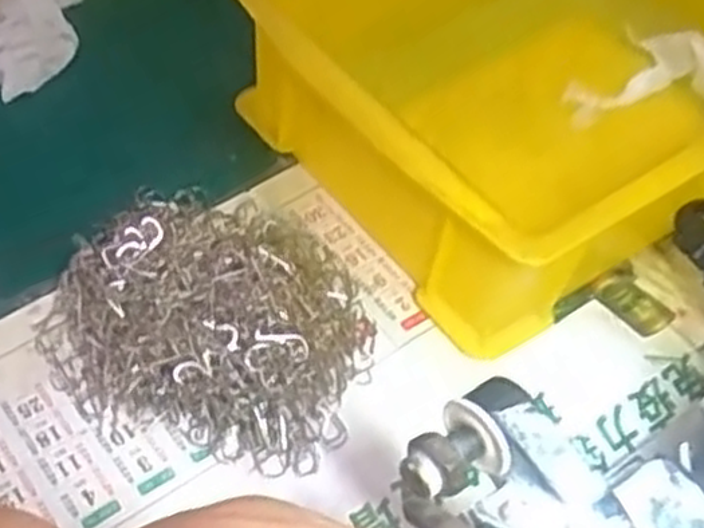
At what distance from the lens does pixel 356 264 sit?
400 mm

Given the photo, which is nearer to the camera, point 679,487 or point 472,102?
point 679,487

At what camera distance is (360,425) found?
0.355m

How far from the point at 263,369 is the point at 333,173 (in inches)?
4.58

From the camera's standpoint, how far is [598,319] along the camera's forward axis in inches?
15.59

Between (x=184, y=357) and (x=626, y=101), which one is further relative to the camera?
(x=626, y=101)

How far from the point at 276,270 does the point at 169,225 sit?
0.165ft

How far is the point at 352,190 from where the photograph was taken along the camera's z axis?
0.435 meters

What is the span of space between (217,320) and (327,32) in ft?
0.489

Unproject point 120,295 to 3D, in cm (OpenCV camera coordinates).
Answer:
(-9.1, 1.2, 36.3)

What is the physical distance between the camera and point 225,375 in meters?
0.343

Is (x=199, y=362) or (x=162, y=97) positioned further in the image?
(x=162, y=97)

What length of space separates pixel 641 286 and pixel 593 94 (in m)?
0.102

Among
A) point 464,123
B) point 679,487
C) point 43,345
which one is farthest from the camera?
point 464,123

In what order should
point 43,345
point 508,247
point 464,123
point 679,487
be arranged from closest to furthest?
point 679,487
point 508,247
point 43,345
point 464,123

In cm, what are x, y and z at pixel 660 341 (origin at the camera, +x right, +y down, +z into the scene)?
(12.0, 3.1, 39.5)

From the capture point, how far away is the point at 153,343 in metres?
0.348

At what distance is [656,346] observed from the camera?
15.49 inches

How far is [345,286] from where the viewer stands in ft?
1.284

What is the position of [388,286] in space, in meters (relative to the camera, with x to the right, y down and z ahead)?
(0.014, 0.010, 0.395)

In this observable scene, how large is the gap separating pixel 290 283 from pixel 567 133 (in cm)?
15.5

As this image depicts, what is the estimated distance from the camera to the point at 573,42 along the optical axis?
0.486 m

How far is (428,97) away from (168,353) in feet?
0.572
